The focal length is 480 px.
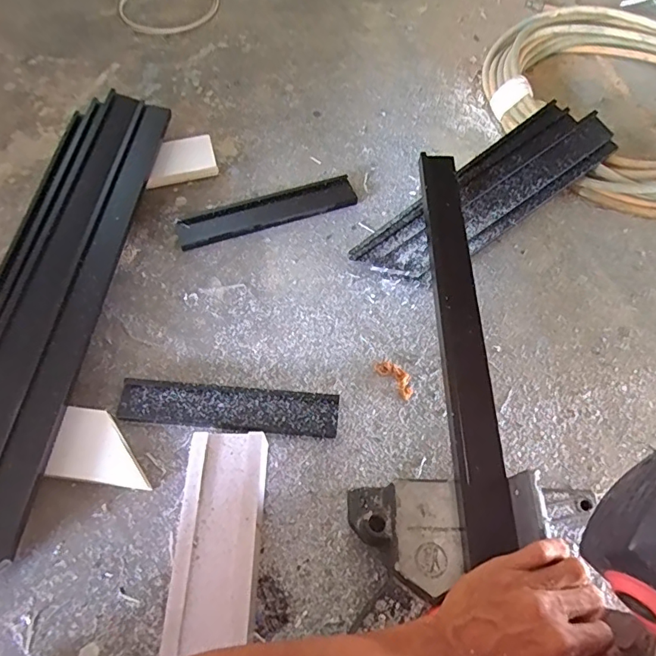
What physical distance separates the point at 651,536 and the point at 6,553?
516mm

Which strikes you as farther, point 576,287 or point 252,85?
point 252,85

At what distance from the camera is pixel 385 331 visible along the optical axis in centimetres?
60.9

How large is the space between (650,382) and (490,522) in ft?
1.006

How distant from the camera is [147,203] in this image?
680 mm

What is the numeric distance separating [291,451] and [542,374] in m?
0.314

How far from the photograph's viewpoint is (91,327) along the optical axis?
575mm

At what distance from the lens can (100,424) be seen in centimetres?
54.0

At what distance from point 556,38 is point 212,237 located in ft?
2.298

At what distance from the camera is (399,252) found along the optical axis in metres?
0.610

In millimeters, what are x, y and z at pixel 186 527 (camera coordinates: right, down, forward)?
(-134, 189, 457)

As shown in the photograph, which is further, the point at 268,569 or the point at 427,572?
the point at 268,569

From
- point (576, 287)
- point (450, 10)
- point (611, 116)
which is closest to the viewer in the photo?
point (576, 287)

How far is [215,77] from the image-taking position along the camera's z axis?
2.670 feet

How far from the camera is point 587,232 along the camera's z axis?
0.682 meters

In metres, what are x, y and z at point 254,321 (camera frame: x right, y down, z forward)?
(-0.094, -0.009, 0.615)

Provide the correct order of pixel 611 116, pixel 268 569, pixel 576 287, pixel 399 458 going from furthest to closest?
pixel 611 116 > pixel 576 287 > pixel 399 458 > pixel 268 569

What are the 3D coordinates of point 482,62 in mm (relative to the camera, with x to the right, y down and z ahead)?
(274, -471, 852)

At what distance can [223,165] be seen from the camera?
0.728 meters

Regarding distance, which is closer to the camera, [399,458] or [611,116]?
[399,458]

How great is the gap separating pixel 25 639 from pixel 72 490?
133 millimetres

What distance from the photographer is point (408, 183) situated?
727 millimetres

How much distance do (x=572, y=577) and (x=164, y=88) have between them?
86.8 centimetres
